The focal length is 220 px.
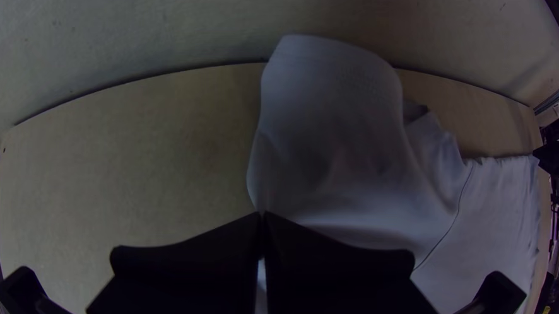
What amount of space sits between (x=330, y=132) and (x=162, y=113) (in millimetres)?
114

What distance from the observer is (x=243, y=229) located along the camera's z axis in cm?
7.4

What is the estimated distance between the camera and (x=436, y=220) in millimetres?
137

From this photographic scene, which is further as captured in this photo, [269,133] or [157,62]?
[157,62]

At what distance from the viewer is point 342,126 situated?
0.459 feet

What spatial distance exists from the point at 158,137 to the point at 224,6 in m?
0.10

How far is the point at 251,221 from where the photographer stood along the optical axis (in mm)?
85

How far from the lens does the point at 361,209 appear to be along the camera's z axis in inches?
5.15

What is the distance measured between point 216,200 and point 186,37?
12.4 cm

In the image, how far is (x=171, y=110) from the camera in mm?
135

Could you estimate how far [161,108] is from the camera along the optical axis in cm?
13.4

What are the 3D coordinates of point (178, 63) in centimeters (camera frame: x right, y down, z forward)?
(-8.6, -8.2, 16.2)

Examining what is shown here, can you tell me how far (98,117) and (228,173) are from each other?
0.387 ft

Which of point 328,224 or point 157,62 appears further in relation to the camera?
point 157,62

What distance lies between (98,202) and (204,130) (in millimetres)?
93

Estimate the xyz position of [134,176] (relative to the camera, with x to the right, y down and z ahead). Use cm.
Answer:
(-9.4, 1.2, 11.8)

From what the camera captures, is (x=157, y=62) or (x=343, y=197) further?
(x=157, y=62)

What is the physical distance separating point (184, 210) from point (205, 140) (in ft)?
0.15

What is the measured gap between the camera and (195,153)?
129 millimetres

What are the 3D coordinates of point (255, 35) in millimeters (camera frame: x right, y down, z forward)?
(-17, -96, 152)

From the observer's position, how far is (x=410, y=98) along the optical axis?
171 mm
